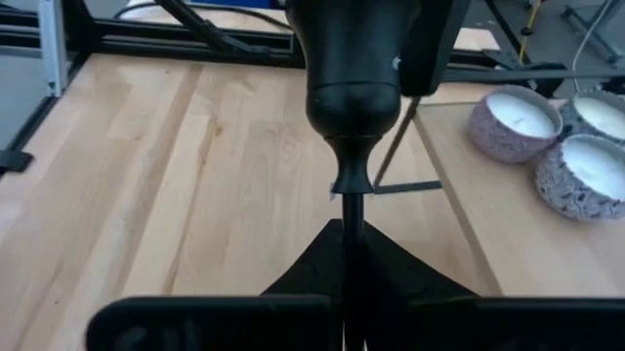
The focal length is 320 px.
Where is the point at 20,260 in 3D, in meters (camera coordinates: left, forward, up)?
(0.303, 0.323, -0.085)

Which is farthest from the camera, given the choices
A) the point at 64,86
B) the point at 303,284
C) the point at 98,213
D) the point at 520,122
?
the point at 64,86

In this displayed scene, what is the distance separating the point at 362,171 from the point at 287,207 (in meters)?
0.300

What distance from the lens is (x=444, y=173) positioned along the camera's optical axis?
24.6cm

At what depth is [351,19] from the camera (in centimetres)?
7.8

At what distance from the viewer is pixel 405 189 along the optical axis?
0.413 meters

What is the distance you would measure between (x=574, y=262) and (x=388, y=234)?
187 millimetres

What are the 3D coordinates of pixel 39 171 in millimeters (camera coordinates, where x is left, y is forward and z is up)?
(339, 386, 9)

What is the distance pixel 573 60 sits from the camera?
2.242 m

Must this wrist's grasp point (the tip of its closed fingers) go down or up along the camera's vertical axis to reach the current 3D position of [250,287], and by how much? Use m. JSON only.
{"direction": "down", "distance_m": 0.094}

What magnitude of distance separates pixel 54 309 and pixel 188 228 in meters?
0.140

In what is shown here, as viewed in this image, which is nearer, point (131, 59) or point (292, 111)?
point (292, 111)

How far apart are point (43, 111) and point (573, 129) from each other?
2.044ft

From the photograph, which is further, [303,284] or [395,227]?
[395,227]

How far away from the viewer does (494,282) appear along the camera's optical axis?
7.87 inches

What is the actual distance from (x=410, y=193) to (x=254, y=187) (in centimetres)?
20.1

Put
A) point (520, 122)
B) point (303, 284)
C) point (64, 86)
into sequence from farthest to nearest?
point (64, 86)
point (520, 122)
point (303, 284)

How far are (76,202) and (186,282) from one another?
0.562 ft

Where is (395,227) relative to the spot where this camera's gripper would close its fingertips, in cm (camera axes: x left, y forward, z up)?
(-8.9, 27.0, -4.1)

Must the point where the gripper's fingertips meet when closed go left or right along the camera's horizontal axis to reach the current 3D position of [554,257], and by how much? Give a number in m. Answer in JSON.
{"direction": "right", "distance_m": 0.150}

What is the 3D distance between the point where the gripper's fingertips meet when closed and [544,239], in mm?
185

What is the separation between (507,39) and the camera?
233.8 centimetres

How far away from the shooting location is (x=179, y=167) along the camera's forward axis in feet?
1.334

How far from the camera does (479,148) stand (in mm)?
256

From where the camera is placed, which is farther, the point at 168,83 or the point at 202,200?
the point at 168,83

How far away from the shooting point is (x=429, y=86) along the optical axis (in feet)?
0.315

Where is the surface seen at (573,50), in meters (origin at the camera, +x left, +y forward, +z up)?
(-1.937, 2.324, 0.957)
